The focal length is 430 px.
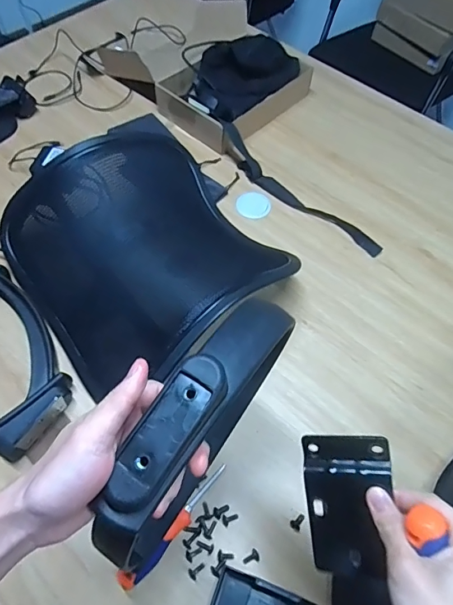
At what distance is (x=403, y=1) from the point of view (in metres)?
1.617

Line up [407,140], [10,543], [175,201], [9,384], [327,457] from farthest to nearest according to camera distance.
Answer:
[407,140] > [175,201] > [9,384] > [327,457] > [10,543]

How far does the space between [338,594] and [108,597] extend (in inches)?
11.10

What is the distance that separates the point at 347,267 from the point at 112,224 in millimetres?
434

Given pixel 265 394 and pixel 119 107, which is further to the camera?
pixel 119 107

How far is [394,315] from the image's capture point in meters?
0.754

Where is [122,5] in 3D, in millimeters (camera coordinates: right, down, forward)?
(-265, -757, 1101)

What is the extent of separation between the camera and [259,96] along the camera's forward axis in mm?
970

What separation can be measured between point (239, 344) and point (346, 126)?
803 millimetres

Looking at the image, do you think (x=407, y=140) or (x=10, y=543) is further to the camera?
(x=407, y=140)

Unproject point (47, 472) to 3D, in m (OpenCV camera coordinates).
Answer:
(-0.107, 0.102, 0.259)

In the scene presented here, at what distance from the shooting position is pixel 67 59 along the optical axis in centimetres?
111.1

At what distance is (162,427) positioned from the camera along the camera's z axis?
0.290m

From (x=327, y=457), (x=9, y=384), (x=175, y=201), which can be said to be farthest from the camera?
(x=175, y=201)

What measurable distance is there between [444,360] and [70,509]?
2.080 feet

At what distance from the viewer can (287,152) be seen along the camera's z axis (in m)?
0.939

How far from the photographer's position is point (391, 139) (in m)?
0.962

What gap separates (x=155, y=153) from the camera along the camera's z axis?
2.612 feet

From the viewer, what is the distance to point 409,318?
0.749 m

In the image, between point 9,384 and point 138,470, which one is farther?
point 9,384

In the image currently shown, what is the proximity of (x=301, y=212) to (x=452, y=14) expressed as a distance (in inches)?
50.34

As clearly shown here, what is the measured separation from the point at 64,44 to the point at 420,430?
1.194 meters

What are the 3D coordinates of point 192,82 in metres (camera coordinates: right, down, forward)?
(-0.080, -0.509, 0.998)
